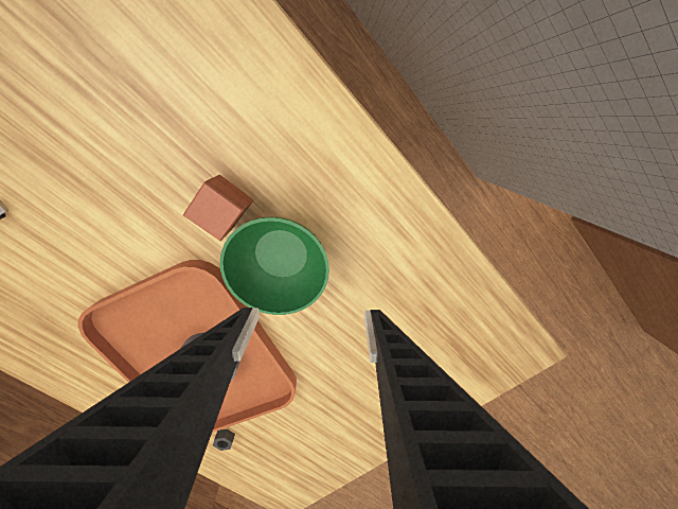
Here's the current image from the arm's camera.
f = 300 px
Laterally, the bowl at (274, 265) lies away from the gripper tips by 0.057 m left.
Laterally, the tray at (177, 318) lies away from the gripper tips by 0.176 m left.
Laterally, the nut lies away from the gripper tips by 0.150 m left.
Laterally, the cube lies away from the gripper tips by 0.093 m left.
